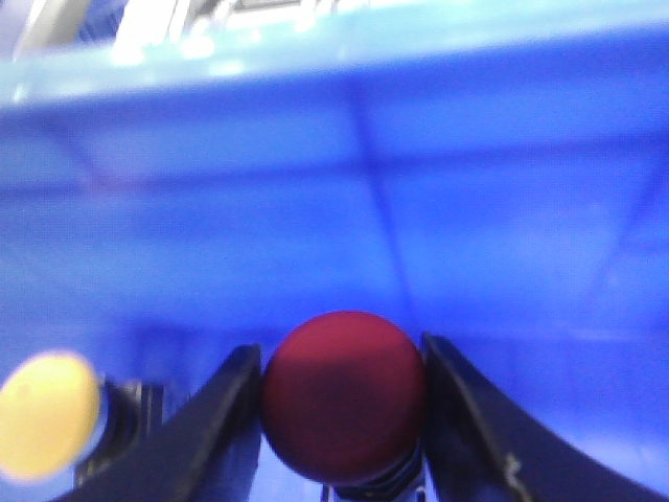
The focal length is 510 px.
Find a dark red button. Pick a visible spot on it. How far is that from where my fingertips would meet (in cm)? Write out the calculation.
Where the fingertips would meet: pixel (344, 380), depth ≈ 11.7 cm
Dark red button: pixel (344, 392), depth ≈ 10.0 cm
Forward = object depth − fingertip depth = 10.0 − 11.7 = -1.7 cm
Right of the fingertips ≈ 0.0 cm
Down from the fingertips ≈ -0.2 cm
Distance = √(forward² + right² + down²) = √((-1.7)² + 0.0² + (-0.2)²) = 1.7 cm
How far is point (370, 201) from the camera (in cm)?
13.6
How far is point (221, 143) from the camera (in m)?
0.118
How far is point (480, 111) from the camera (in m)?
0.105
